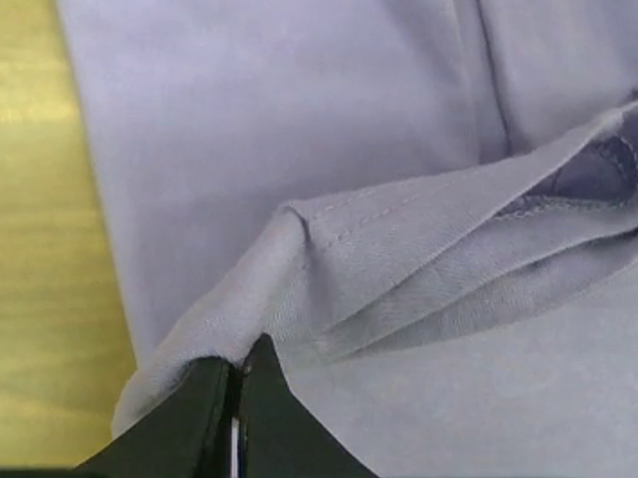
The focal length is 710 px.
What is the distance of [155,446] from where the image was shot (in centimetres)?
8.6

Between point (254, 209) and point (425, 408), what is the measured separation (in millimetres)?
84

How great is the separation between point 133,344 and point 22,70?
0.286 ft

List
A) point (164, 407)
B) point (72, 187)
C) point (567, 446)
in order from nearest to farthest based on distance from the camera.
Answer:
point (164, 407)
point (72, 187)
point (567, 446)

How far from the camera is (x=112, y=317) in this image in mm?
213

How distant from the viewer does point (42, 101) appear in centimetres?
20.1

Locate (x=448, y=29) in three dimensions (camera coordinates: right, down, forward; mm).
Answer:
(39, -63, 217)

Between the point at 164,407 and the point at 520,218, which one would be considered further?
the point at 520,218

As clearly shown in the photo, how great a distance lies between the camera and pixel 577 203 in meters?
0.192

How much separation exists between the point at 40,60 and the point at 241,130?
6.2 cm

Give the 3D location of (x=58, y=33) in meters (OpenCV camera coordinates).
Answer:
(-0.075, -0.059, 0.200)

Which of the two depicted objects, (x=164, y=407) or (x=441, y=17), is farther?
(x=441, y=17)

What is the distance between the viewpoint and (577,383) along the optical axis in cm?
23.8

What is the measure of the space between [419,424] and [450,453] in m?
0.016

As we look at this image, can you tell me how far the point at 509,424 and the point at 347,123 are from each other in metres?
0.113

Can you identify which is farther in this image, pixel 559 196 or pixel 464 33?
pixel 464 33

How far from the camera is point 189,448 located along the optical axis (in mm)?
85

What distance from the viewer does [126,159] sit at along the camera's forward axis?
205 millimetres

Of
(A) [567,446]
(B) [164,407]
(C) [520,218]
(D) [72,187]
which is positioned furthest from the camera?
(A) [567,446]

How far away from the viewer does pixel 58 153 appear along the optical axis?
0.204m

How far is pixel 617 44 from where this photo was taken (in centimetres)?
23.0

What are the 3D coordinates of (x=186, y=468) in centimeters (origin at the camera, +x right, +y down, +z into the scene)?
(-1.5, 2.6, 7.8)

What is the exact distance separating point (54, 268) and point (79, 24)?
0.072 m
